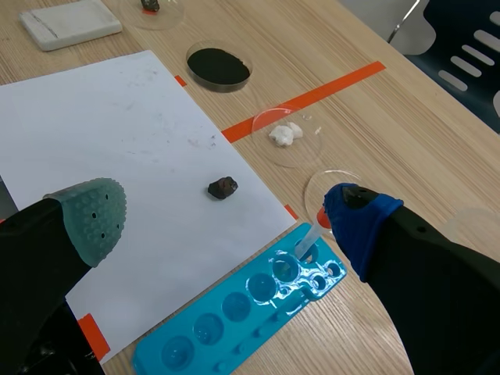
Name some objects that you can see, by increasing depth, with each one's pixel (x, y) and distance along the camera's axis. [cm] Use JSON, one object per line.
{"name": "blue test tube rack", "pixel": [215, 334], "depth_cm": 21.0}
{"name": "dark brown rock", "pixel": [223, 187], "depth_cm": 30.4}
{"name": "white paper sheet", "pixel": [196, 209], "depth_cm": 30.7}
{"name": "clear petri dish", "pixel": [322, 181], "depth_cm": 35.9}
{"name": "white rock", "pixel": [282, 135], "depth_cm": 36.4}
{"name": "clear petri dish", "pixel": [477, 229], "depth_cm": 37.6}
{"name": "clear petri dish", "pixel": [305, 150], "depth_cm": 37.7}
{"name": "white rock", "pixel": [298, 133], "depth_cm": 37.8}
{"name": "black powder", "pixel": [215, 66], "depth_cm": 41.0}
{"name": "clear petri dish", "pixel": [223, 66], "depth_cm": 41.3}
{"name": "clear petri dish", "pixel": [171, 12], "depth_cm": 45.0}
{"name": "black chair", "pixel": [463, 58], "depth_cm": 101.4}

